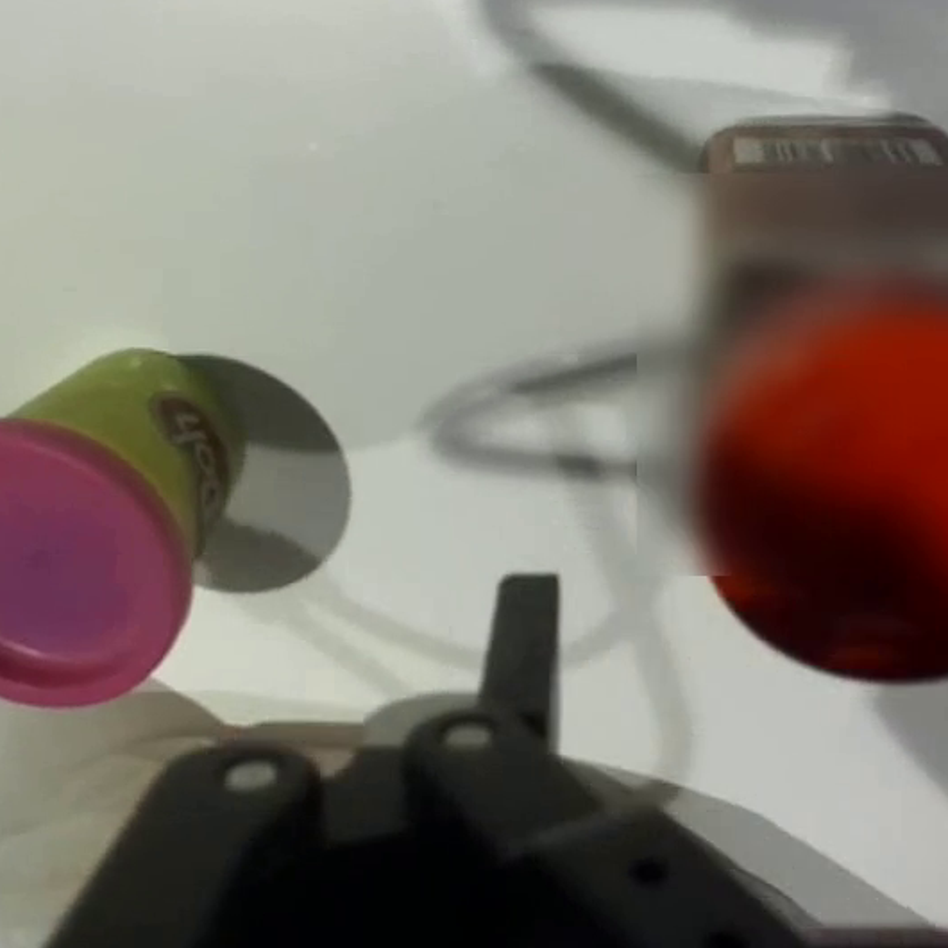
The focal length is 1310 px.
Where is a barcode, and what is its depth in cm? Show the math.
Pixel: (762, 152)
Edges: (734, 151), (938, 153)
Apparent size = √((938 − 734)² + (153 − 151)²) = 204 px
Physical size ≈ 3.0 cm
Depth = focal length × physical size ÷ apparent size = 1310 × 3.0 ÷ 204 = 19.3 cm
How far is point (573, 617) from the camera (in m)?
0.271
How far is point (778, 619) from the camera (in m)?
0.140
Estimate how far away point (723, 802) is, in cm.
28.9
